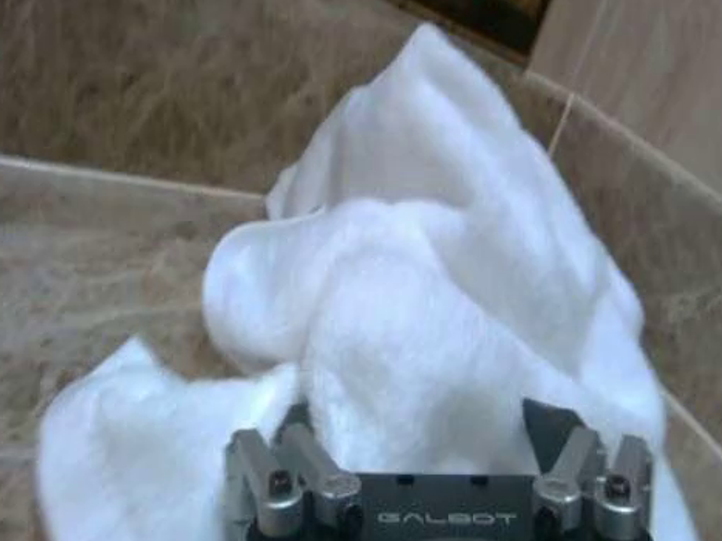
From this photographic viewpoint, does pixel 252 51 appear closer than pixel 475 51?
Yes

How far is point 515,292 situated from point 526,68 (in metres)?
0.248

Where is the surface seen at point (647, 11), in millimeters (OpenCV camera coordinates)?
(240, -163, 395)

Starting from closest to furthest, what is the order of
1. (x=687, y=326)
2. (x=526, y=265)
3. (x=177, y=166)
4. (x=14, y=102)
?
(x=526, y=265) < (x=14, y=102) < (x=177, y=166) < (x=687, y=326)

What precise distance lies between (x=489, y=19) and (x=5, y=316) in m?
0.312

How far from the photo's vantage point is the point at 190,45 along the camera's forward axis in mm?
268

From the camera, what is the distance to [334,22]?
299 millimetres

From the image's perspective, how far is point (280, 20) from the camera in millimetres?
283

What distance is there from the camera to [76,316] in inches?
7.96

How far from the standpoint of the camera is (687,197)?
0.351 meters

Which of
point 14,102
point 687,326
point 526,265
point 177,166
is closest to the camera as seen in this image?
point 526,265

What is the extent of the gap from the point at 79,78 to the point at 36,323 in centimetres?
10.3

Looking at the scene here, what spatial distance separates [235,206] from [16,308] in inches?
5.07

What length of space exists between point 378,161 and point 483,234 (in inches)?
2.19

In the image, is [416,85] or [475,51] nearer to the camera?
[416,85]

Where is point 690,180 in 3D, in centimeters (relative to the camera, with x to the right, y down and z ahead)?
(24.9, -5.1, 35.6)

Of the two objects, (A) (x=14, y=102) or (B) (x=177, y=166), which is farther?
(B) (x=177, y=166)

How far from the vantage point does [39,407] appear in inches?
6.75

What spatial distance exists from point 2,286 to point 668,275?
1.306ft

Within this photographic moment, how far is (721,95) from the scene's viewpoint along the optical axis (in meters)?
0.349

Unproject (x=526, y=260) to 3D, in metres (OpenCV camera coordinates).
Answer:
(0.070, -0.003, 0.207)

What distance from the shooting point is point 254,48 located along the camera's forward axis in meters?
0.283

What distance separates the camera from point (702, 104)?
358 millimetres
